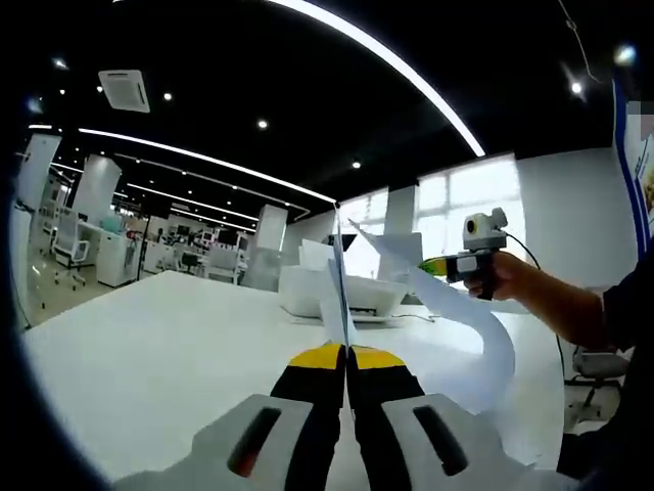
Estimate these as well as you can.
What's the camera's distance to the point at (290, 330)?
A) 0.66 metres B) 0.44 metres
B)
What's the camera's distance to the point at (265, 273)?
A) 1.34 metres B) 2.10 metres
A)
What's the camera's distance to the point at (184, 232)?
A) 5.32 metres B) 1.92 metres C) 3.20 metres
A)
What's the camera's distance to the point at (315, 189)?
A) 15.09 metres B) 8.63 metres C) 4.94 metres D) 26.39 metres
C)
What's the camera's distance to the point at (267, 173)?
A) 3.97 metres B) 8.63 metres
A)
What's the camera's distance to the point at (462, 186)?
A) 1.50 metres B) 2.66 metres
B)
